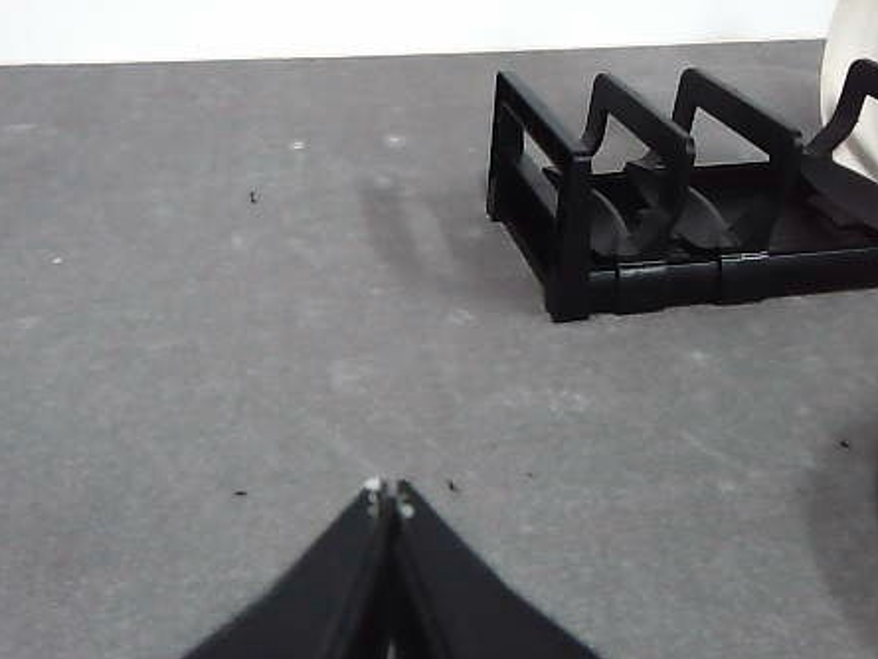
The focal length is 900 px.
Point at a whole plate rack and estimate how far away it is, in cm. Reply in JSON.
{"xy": [671, 230], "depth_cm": 40.4}
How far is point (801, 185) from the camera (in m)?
0.501
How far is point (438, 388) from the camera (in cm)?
36.1
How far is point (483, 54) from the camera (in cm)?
75.8
